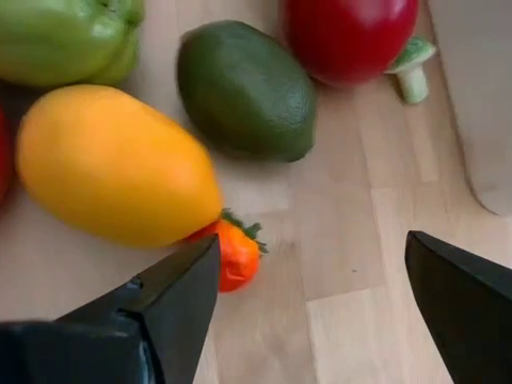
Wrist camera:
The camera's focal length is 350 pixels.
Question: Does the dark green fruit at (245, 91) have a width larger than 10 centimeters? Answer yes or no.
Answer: No.

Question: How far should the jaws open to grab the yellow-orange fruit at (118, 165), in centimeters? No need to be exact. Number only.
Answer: 5

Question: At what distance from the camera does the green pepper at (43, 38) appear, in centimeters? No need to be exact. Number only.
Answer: 12

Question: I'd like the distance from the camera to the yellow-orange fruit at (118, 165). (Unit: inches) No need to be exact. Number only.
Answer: 5

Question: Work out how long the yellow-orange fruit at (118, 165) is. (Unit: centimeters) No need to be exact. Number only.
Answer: 8

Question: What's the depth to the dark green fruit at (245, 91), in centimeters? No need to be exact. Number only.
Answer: 14

